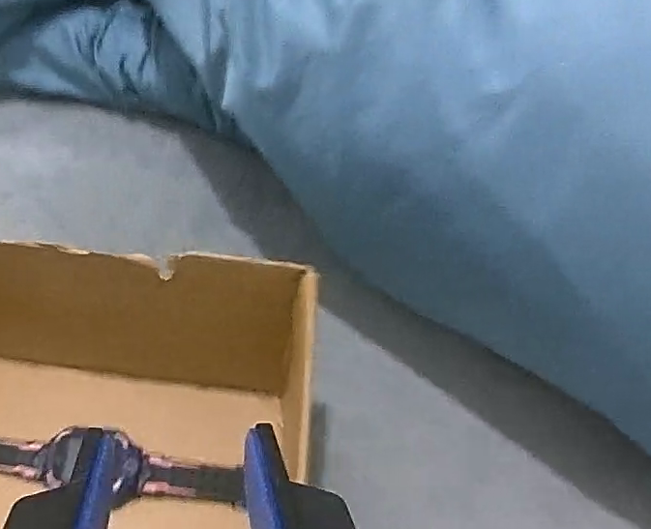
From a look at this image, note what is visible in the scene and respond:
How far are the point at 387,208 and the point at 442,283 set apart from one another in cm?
5.2

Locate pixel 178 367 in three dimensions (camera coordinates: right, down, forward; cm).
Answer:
(-8.2, 5.7, 32.4)

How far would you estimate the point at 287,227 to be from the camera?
0.44 m

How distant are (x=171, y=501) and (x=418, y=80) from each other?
0.24 m

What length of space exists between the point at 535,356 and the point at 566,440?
0.09m

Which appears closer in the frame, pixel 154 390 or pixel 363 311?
pixel 154 390

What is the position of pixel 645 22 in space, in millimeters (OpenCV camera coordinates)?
(156, -111, 235)

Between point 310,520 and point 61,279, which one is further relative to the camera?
point 61,279

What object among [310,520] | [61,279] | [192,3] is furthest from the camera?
[192,3]

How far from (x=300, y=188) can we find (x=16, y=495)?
0.23m

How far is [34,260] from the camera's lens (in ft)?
0.85

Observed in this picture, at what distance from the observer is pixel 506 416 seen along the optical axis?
35.7 cm

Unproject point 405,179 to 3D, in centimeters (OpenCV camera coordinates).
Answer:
(3.8, -3.9, 27.5)

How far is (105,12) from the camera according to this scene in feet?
1.56

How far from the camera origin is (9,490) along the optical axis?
0.902ft

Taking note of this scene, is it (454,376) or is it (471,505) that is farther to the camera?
(454,376)

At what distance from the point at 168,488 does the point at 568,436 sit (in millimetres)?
249

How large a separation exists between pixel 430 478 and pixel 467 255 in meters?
0.13

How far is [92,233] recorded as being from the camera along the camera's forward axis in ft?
1.35

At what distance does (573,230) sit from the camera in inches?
9.61

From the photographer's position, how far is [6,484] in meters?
0.28

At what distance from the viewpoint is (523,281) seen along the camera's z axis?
0.27 m

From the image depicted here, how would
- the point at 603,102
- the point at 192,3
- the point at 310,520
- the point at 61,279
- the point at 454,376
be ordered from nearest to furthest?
1. the point at 310,520
2. the point at 603,102
3. the point at 61,279
4. the point at 192,3
5. the point at 454,376
